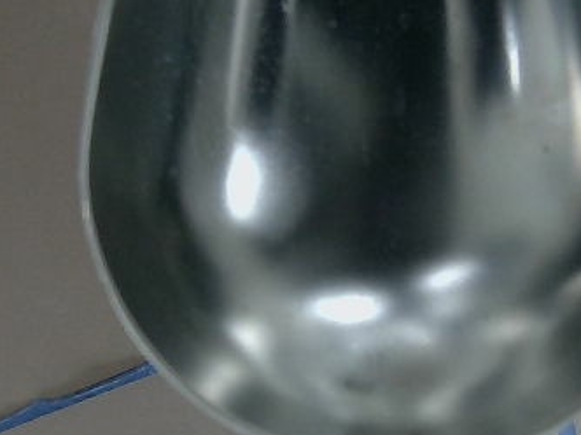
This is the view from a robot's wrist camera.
Operator: What distance separates pixel column 441, row 179 from the camera? I need it in metres.
Robot: about 0.142 m
Operator: Check whether the distance from the camera to pixel column 324, row 60 exceeds 0.2 m. (Y/N)
Robot: N
Operator: Distance of pixel column 219, row 395 from the lens? I need it in metres.
Robot: about 0.130 m
Operator: What's the z-distance of pixel column 354, row 393 from the camera? I need it in metres.
Robot: about 0.128 m
Operator: Estimate the true distance between pixel column 182, row 261 and pixel column 291, row 16. I need it in metres.
Robot: about 0.048 m
Operator: How far is pixel column 182, row 261 from where the picture was taken? I need it in metres.
Robot: about 0.140 m
Operator: Pixel column 466, row 388: more than 0.3 m from the lens or not? (Y/N)
Robot: N
